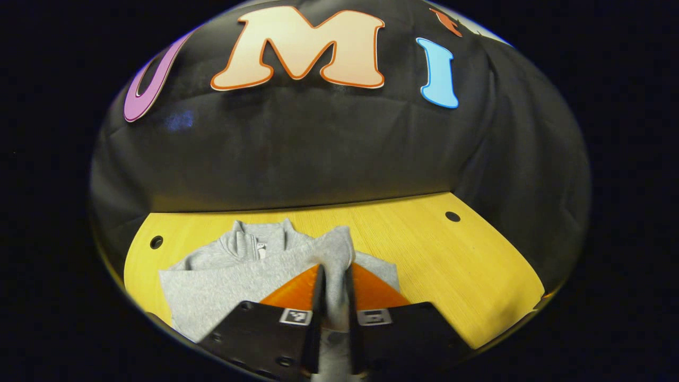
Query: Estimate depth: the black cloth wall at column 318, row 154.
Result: The image puts the black cloth wall at column 318, row 154 at a depth of 349 millimetres.
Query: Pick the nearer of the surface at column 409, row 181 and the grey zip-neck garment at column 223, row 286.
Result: Measured from the camera, the closer of the surface at column 409, row 181 and the grey zip-neck garment at column 223, row 286 is the grey zip-neck garment at column 223, row 286.
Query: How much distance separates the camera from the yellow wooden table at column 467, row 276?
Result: Along the camera's viewing axis, the yellow wooden table at column 467, row 276 is 246 millimetres out.
